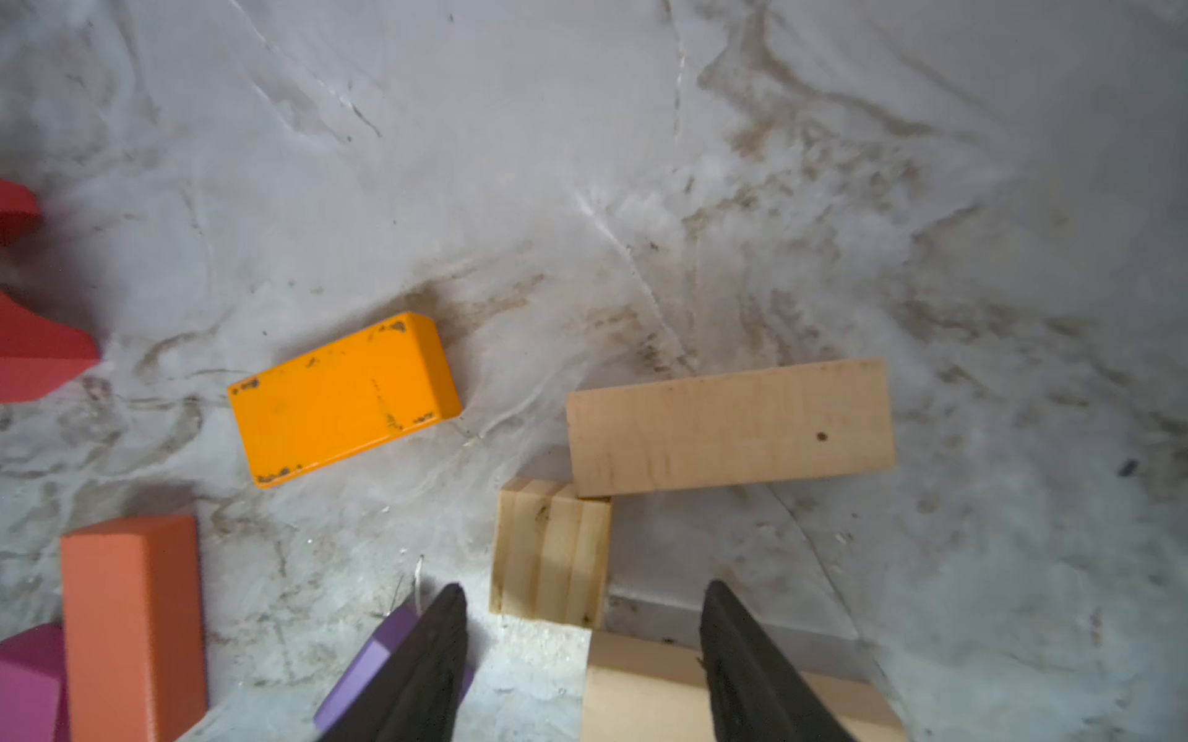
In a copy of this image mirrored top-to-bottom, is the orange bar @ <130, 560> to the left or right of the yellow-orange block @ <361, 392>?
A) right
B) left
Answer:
B
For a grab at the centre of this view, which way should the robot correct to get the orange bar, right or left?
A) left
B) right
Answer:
A
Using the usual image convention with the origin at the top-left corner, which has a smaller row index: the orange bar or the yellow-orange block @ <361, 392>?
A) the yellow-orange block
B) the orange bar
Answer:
A
